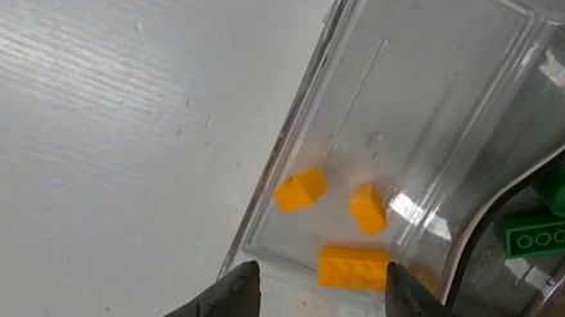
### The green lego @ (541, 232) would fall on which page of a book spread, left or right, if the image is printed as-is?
right

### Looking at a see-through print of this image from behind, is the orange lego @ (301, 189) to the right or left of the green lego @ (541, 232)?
right

